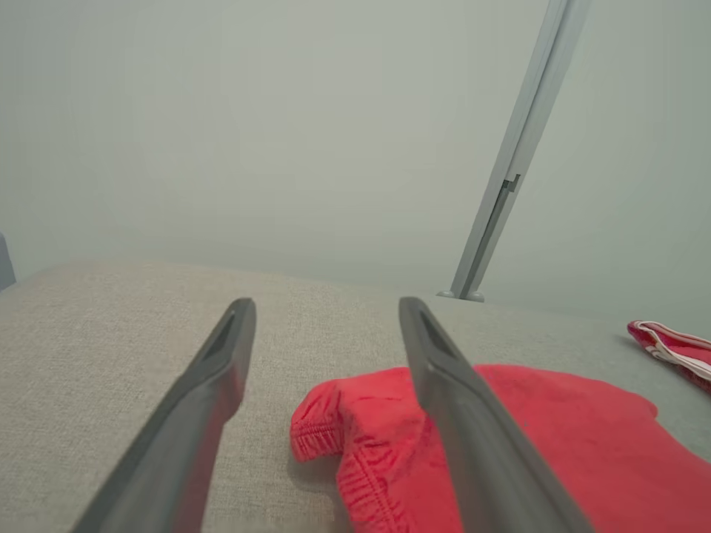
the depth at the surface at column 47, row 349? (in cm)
27.2cm
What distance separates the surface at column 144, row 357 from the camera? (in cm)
27.9cm
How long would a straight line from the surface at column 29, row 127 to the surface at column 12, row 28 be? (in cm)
15.1cm
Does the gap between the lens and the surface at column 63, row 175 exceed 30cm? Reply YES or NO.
YES
